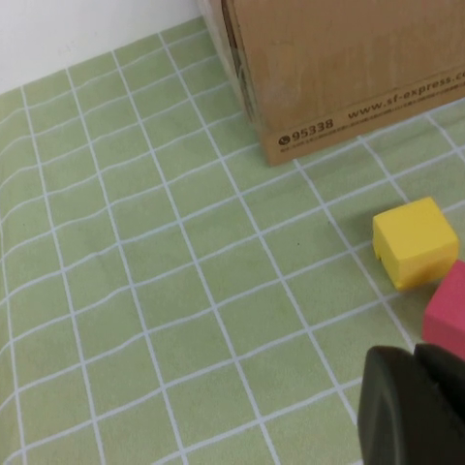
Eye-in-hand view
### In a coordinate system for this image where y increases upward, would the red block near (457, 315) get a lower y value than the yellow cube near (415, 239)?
yes

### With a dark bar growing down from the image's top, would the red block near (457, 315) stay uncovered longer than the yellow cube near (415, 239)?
yes

